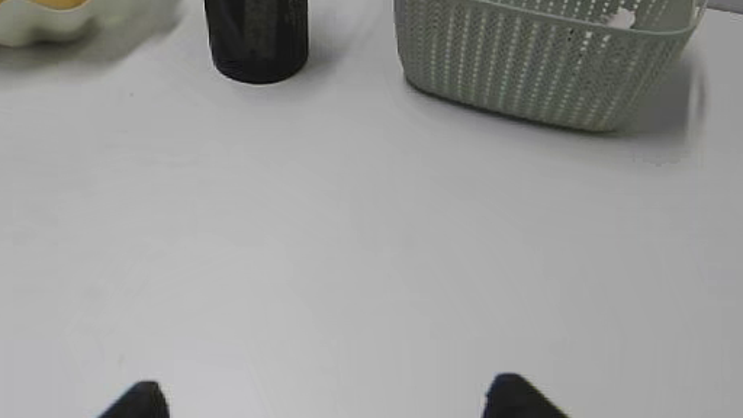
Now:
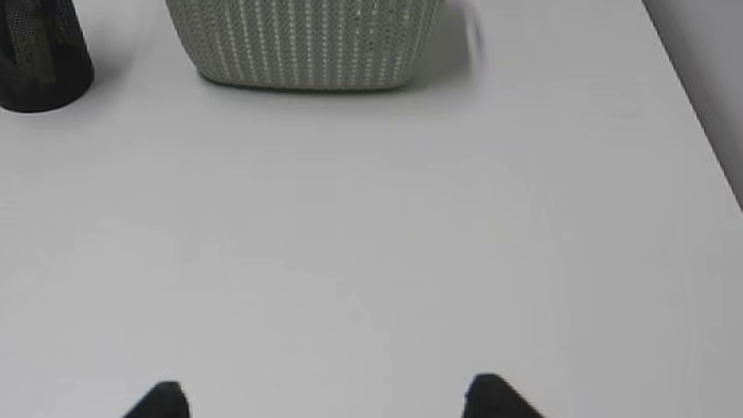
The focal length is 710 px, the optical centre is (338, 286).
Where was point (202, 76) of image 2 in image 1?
[407, 80]
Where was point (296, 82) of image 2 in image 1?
[499, 105]
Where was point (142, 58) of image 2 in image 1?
[356, 52]
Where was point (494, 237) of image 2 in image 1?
[669, 310]
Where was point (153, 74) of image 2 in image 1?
[361, 69]
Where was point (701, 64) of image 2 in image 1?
out of view
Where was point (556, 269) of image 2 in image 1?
[731, 362]
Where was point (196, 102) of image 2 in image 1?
[396, 104]
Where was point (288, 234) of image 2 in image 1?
[453, 252]
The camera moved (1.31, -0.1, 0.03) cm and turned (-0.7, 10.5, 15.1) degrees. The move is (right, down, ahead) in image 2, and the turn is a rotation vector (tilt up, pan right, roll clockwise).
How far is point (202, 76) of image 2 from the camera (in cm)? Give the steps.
In image 1: (407, 80)
Lens distortion: small
Without the rotation = (407, 80) rotated by (0.7, -10.5, -15.1) degrees = (220, 76)
Shift in x = 220 - 202 = 18 px
Pixels from centre = 220 - 338 = -118 px
Depth = (focal length × move right - pixels from centre × move ahead) / shift = (710 × 1.31 - (-118) × 0.03) / 18 = (930.1 - (-3.54)) / 18 = 933.64 / 18 = 51.9 cm
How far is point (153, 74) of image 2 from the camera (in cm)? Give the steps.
In image 1: (361, 69)
Lens distortion: small
Without the rotation = (361, 69) rotated by (0.7, -10.5, -15.1) degrees = (171, 74)
Shift in x = 171 - 153 = 18 px
Pixels from centre = 171 - 338 = -167 px
Depth = (focal length × move right - pixels from centre × move ahead) / shift = (710 × 1.31 - (-167) × 0.03) / 18 = (930.1 - (-5.01)) / 18 = 935.11 / 18 = 52.0 cm
